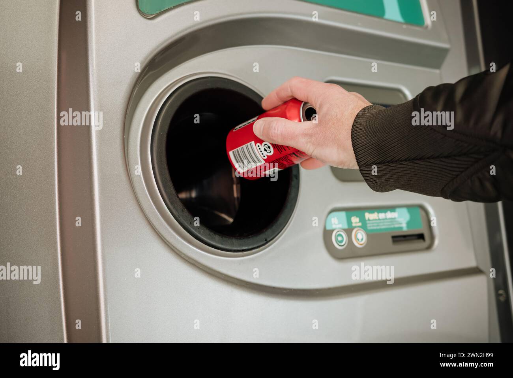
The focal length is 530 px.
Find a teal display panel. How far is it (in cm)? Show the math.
Pixel: (376, 231)
Opposite edges: (323, 234), (431, 227)
Span in the image = √((431 - 323)² + (234 - 227)²) = 108 px
Actual span ≈ 14.3 cm
Distance from the camera = focal length · actual span / span in the image = 530 · 14.3 / 108 = 70.2 cm
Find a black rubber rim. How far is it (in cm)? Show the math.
Pixel: (169, 186)
Opposite edges: (169, 95), (252, 248)
Span in the image = √((252 - 169)² + (248 - 95)²) = 174 px
Actual span ≈ 19.5 cm
Distance from the camera = focal length · actual span / span in the image = 530 · 19.5 / 174 = 59.4 cm
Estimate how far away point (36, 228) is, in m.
0.52
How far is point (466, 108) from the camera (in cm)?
47.7
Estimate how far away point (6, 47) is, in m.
0.53
